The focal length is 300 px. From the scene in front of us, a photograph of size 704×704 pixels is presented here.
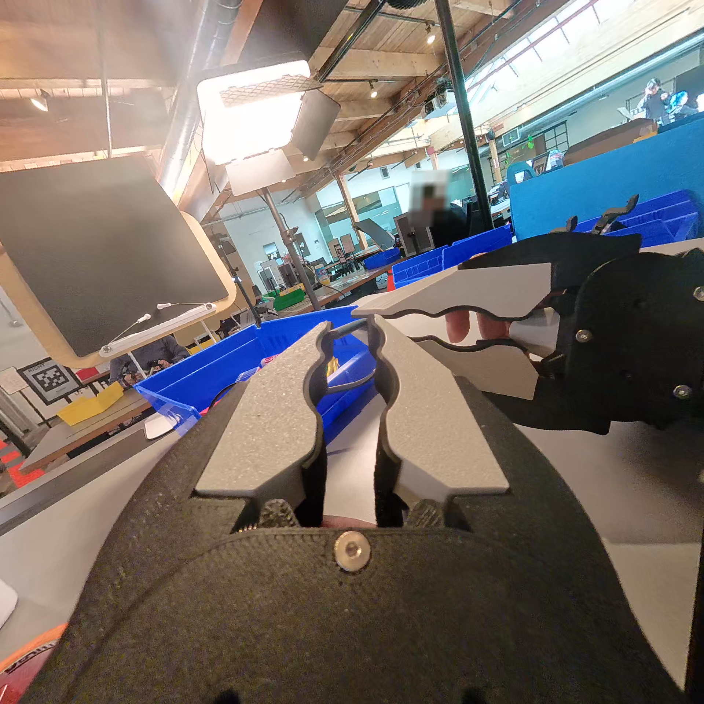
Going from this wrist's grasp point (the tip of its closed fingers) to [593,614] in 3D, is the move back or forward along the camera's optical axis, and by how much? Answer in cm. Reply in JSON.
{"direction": "back", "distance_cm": 10.6}

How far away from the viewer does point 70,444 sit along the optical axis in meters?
1.358

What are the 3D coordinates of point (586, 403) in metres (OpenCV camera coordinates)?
(0.107, 0.023, 0.134)

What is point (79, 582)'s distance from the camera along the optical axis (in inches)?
9.87

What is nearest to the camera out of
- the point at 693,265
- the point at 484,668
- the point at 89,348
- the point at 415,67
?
the point at 484,668

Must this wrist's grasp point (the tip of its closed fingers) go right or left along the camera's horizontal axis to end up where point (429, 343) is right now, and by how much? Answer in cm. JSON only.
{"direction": "right", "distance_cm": 4.0}

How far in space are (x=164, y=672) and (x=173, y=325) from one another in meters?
0.648

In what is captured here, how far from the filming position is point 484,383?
0.488 feet

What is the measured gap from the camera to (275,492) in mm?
65

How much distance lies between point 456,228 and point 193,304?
204.4 centimetres

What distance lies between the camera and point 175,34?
110.67 inches

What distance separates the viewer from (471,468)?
68 millimetres

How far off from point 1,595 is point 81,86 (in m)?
4.004

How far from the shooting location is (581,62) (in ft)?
15.214

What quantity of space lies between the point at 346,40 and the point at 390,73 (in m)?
1.782

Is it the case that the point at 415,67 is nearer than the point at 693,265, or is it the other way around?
the point at 693,265

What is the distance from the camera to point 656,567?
0.127 m

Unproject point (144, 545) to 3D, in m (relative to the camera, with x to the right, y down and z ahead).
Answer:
(-0.038, 0.036, 0.055)

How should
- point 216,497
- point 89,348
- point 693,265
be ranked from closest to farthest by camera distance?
point 216,497
point 693,265
point 89,348

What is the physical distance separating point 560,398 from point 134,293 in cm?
69.3

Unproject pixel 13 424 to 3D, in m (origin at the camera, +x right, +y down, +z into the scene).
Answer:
(-5.359, 1.147, 4.680)

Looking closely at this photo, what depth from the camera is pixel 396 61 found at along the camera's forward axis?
15.280ft

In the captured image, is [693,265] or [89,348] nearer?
[693,265]

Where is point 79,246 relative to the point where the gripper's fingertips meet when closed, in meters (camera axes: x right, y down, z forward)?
(-0.513, -0.181, 0.403)

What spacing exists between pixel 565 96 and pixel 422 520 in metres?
7.435

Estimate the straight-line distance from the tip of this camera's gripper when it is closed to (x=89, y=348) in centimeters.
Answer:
60.7
